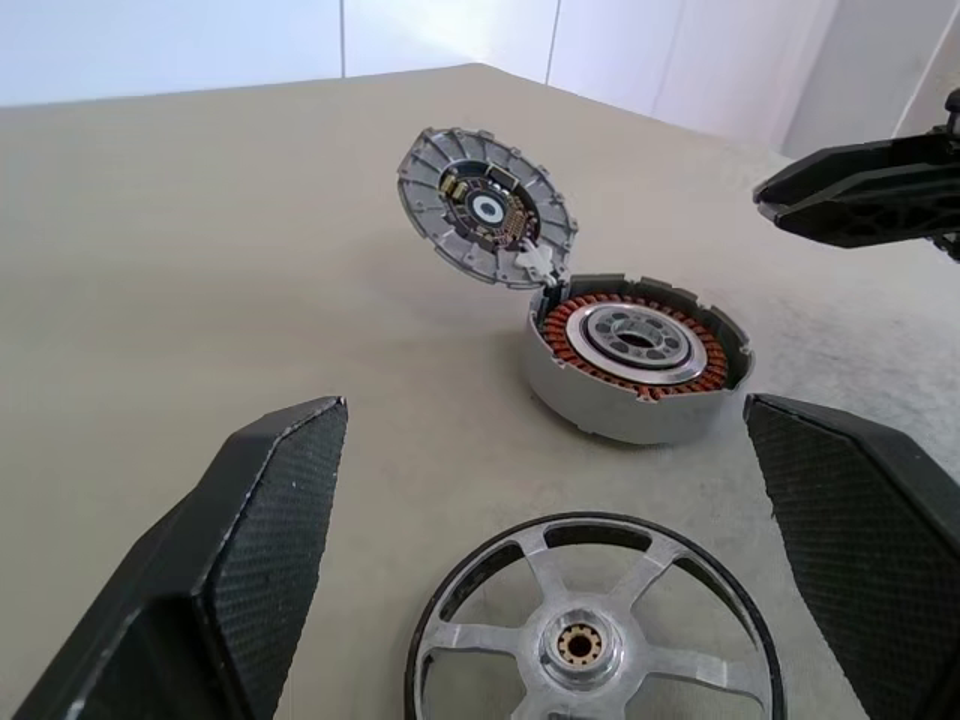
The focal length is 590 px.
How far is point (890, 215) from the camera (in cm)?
21.0
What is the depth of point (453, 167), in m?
0.278
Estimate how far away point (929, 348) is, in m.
0.313
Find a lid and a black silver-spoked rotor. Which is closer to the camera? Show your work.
Lid: pixel (491, 210), depth ~ 27.8 cm
Black silver-spoked rotor: pixel (585, 656), depth ~ 13.6 cm
Compare the depths: 13.6 < 27.8
Closer: black silver-spoked rotor
